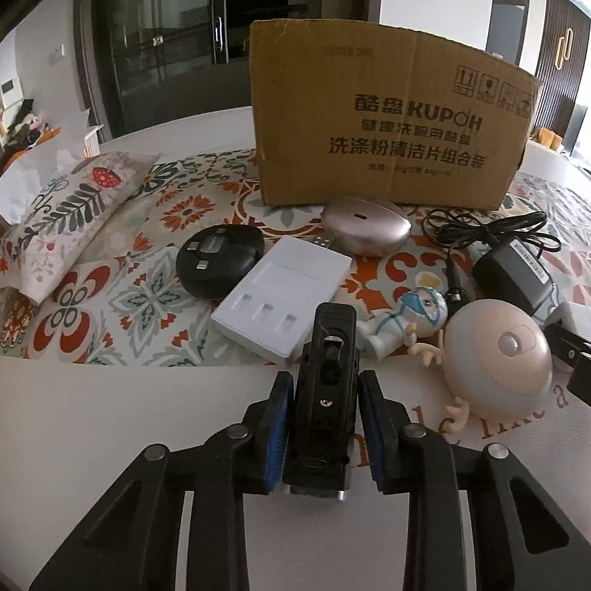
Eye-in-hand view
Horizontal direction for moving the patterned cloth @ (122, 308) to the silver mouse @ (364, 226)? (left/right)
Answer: Right.
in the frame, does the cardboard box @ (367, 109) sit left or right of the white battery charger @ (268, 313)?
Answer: Right.
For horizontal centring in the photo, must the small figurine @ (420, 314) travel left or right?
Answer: Left.
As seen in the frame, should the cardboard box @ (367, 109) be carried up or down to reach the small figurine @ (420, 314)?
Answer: Down.
